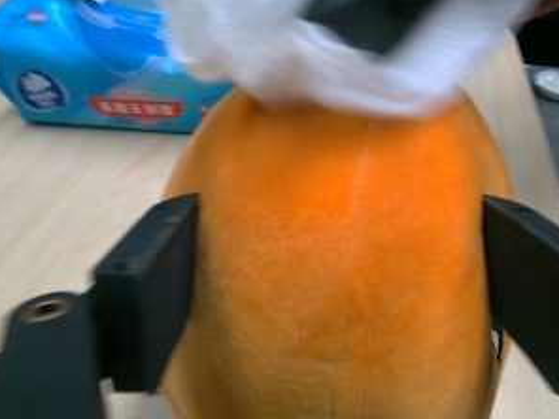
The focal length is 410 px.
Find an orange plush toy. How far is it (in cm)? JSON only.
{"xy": [340, 323], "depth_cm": 7.4}
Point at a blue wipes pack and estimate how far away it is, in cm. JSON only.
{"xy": [84, 70], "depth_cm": 24.0}
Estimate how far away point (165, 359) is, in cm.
7.4
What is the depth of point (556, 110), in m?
1.402
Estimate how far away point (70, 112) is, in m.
0.263
